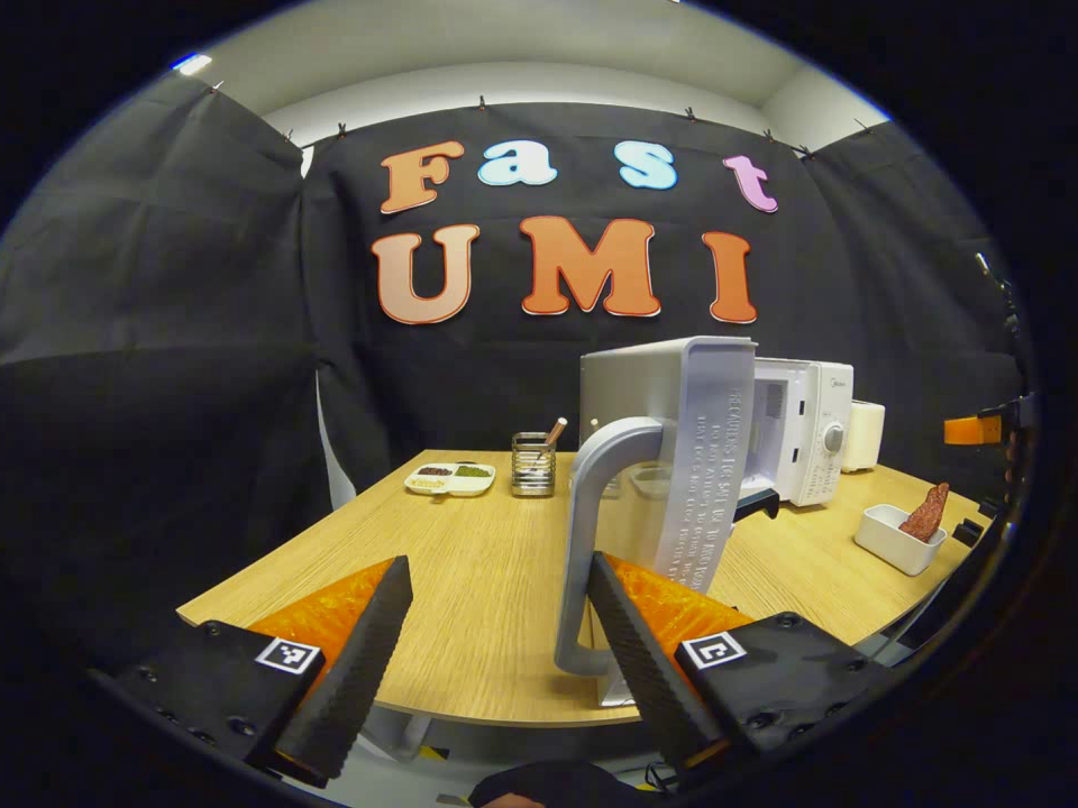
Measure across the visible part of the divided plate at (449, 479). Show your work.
True size ≈ 17.1 cm
Opposite edges: (404, 480), (493, 480)
Size in the image = 493 - 404 = 89 px
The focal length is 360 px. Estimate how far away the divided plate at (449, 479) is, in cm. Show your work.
Depth = focal length * true size / size in the image = 360 * 17.1 / 89 = 69.2 cm
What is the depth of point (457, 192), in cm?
89.1
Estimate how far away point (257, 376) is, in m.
0.774
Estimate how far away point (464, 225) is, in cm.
89.1
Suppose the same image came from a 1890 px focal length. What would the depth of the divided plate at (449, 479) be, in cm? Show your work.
Depth = focal length * true size / size in the image = 1890 * 17.1 / 89 = 363.1 cm
